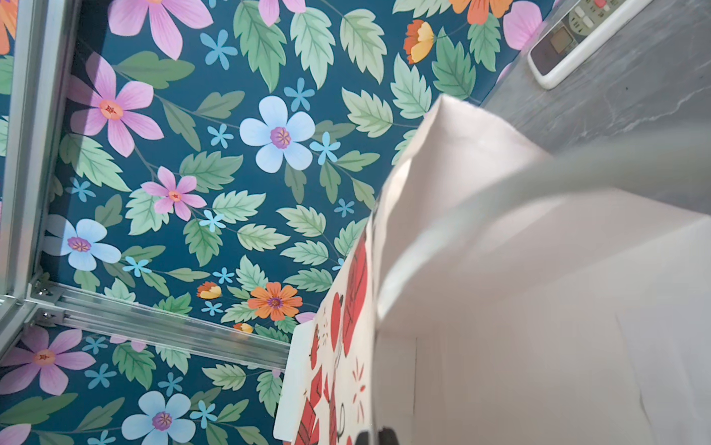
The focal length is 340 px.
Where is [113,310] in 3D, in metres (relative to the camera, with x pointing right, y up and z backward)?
(-0.352, -0.123, -0.513)

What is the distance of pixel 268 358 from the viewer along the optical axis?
602 millimetres

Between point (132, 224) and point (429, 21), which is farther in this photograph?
point (132, 224)

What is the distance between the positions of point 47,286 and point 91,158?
0.671 ft

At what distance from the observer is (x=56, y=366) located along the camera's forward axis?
0.45m

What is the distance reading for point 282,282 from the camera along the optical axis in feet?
1.77

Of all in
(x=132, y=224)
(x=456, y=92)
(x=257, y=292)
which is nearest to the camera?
(x=456, y=92)

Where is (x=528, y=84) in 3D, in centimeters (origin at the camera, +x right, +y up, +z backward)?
(17.6, 12.9, -34.4)

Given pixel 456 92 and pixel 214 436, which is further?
pixel 214 436

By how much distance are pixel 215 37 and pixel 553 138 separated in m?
0.34

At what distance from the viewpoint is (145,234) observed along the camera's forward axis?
18.46 inches

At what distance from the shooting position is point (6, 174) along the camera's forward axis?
374mm

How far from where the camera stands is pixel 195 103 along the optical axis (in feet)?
1.30

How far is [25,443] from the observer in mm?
383

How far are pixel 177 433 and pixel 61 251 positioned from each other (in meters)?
0.27

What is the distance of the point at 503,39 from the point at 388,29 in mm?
132

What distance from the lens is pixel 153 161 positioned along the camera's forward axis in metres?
0.42

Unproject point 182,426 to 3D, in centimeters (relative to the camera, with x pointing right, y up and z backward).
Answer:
(-24.4, -27.1, -47.4)

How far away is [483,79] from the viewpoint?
41.0cm

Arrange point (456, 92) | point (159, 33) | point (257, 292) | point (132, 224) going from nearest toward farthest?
point (159, 33) → point (456, 92) → point (132, 224) → point (257, 292)

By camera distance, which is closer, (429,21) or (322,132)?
(429,21)

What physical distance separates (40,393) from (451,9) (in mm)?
636

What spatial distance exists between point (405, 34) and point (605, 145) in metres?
0.23
